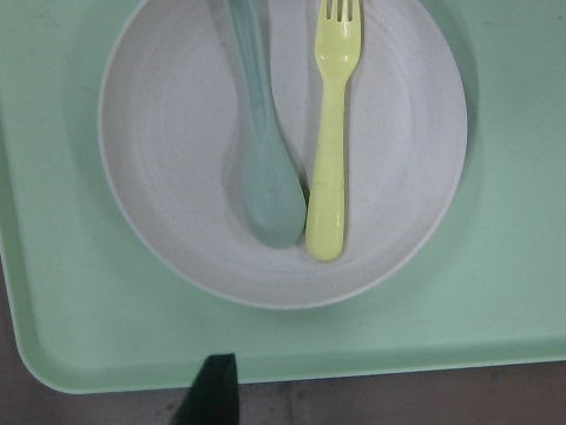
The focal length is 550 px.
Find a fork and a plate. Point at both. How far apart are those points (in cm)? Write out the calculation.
Fork: at (340, 17), depth ≈ 29.7 cm
Plate: at (172, 113), depth ≈ 30.7 cm
Gap in the image plane ≈ 10.7 cm
Depth gap = 30.7 - 29.7 = 1.0 cm
Straight-line distance = sqrt(gap in the image plane^2 + depth gap^2) = sqrt(10.7^2 + 1.0^2) = 10.7 cm
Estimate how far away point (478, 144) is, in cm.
31.8
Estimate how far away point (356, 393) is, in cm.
34.1
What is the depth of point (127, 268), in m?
0.32
